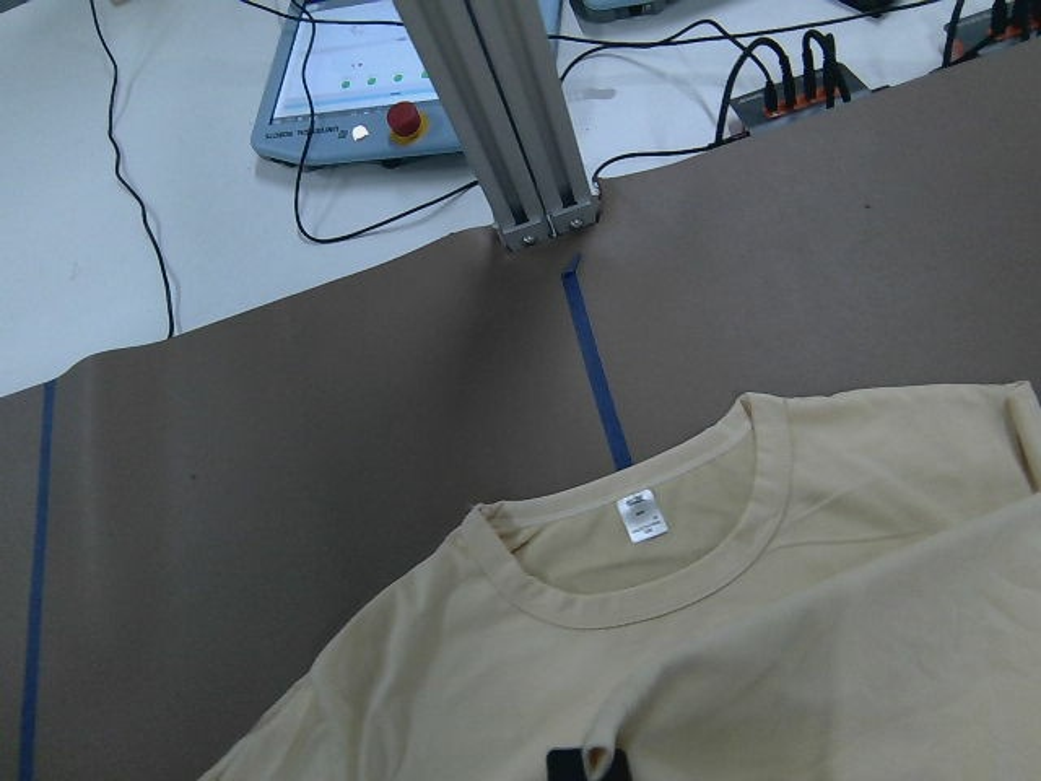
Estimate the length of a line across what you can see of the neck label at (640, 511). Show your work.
Real span ≈ 2.6 cm
Opposite edges: (633, 493), (651, 538)
Apparent span = √((651 − 633)² + (538 − 493)²) = 48 px
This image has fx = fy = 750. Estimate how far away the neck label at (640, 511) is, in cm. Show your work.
Distance = focal length × real span / apparent span = 750 × 2.6 / 48 = 40.6 cm
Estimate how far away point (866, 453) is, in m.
0.40
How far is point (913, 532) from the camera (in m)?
0.38
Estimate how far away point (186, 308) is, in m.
0.70
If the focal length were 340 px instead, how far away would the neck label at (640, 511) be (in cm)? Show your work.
Distance = focal length × real span / apparent span = 340 × 2.6 / 48 = 18.4 cm
